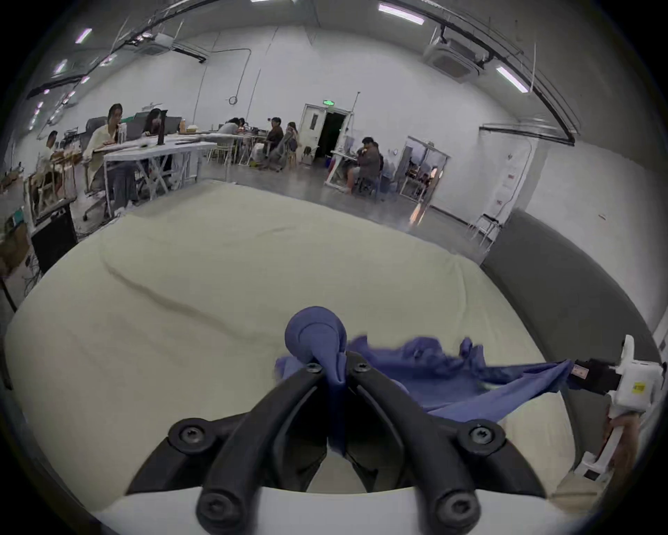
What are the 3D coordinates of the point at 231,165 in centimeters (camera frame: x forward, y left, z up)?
(377.6, 237.8, 236.3)

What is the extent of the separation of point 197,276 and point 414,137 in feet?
23.807

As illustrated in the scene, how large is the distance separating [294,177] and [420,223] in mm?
2900

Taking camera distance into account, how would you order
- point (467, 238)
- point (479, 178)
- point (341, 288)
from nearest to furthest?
1. point (341, 288)
2. point (467, 238)
3. point (479, 178)

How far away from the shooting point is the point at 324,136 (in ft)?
18.538

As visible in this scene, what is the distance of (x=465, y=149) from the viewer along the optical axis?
17.196ft

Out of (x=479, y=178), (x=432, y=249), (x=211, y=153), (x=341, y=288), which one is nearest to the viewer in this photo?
(x=341, y=288)

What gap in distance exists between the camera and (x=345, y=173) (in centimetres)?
404.3

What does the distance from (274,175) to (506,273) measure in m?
4.166

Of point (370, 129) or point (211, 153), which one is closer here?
point (211, 153)

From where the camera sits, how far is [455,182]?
19.612 ft

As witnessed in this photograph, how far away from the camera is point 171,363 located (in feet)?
0.788

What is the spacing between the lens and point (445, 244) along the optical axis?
3299 mm

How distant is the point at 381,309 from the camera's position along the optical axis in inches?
20.78

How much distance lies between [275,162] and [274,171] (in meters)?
0.209

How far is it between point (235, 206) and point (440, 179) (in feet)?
24.090

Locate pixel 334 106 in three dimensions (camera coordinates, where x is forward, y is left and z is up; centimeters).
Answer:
(498.0, -0.2, 518.5)

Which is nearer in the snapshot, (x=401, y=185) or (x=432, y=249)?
(x=432, y=249)

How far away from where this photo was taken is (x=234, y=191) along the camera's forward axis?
0.979 m

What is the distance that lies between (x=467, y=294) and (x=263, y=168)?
181.52 inches

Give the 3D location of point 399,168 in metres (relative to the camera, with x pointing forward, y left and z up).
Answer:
(6.002, -2.239, 3.414)

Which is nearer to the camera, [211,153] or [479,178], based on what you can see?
[211,153]

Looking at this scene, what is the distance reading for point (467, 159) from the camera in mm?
5410
